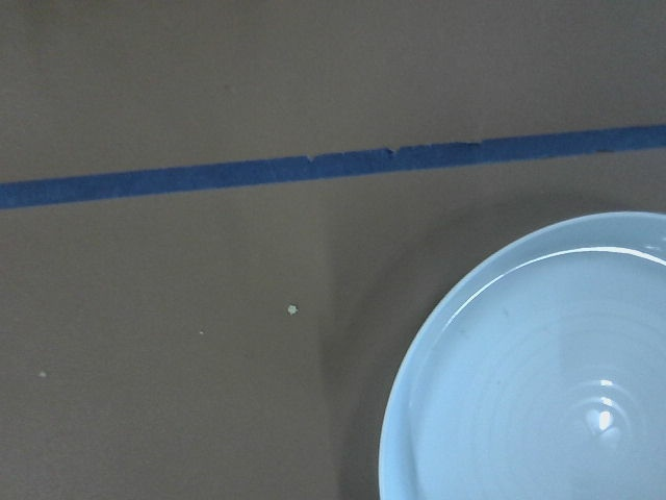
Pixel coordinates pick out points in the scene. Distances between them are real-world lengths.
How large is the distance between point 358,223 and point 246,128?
0.187 feet

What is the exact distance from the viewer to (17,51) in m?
0.180

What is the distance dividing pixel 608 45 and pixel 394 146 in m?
0.098

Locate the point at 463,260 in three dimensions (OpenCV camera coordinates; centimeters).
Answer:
(5.3, 0.3, 19.6)

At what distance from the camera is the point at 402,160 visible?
0.192 metres

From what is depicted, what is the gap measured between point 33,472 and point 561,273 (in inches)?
8.65

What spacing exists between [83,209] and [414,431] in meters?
0.154

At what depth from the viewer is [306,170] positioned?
19.0cm

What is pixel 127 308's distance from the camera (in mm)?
187

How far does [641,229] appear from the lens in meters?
0.186

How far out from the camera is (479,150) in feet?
0.638

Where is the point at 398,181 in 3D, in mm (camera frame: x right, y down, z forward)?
(26, -28, 193)

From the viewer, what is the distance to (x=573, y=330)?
0.192 meters

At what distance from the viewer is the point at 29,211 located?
18.3 cm

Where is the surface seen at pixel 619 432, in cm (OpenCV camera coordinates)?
(11.6, 7.3, 19.6)

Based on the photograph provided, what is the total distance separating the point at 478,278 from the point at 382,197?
0.159 ft

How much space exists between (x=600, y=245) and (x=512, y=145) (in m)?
0.052

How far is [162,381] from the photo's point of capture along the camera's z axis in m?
0.189
